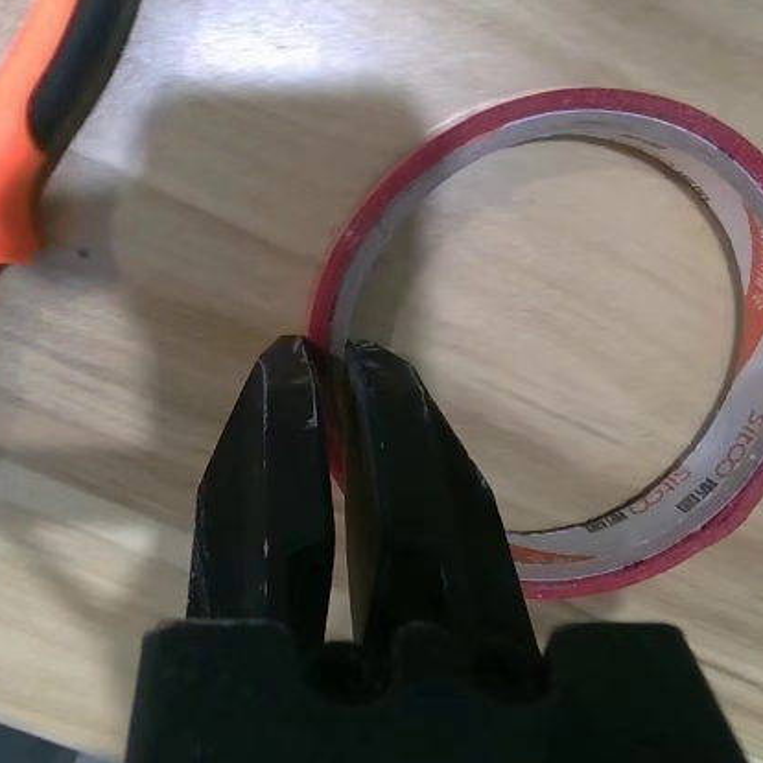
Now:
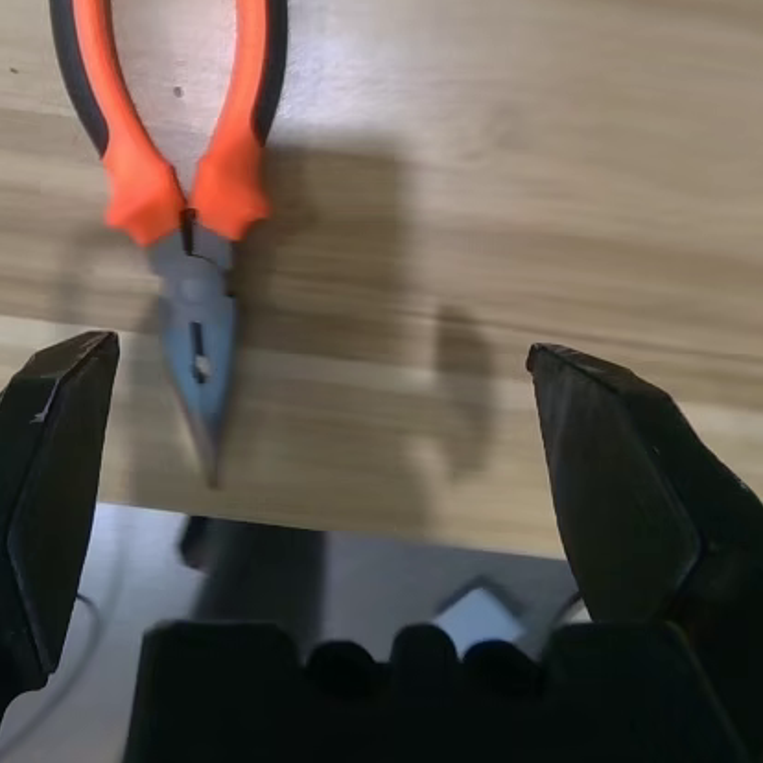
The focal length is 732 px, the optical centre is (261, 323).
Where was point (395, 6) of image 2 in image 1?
[314, 5]
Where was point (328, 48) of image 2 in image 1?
[198, 36]
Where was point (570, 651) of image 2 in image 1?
on the gripper
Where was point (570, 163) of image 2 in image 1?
[503, 313]
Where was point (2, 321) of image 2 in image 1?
out of view
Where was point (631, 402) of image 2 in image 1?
on the gripper
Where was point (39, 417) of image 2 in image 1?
on the gripper
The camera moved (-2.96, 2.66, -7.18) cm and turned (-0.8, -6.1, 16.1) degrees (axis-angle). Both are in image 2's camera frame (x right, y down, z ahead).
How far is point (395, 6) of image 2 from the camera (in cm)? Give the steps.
Same point in image 1: (314, 5)
Lens distortion: small
Corrected for the turn = (314, 5) rotated by (0.8, 6.1, -16.1) degrees = (299, -23)
Shift in x = 299 - 395 = -96 px
Pixels from centre = 299 - 261 = 38 px
Depth = (focal length · move right - pixels from centre · move ahead) / shift = (732 · (-2.96) - 38 · (-7.18)) / (-96) = (-2166.72 - (-272.84)) / (-96) = -1893.88 / (-96) = 19.7 cm
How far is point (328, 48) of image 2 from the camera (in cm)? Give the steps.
Same point in image 1: (198, 36)
Lens distortion: small
Corrected for the turn = (198, 36) rotated by (0.8, 6.1, -16.1) degrees = (197, 45)
Shift in x = 197 - 328 = -131 px
Pixels from centre = 197 - 261 = -64 px
Depth = (focal length · move right - pixels from centre · move ahead) / shift = (732 · (-2.96) - (-64) · (-7.18)) / (-131) = (-2166.72 - 459.52) / (-131) = -2626.24 / (-131) = 20.0 cm
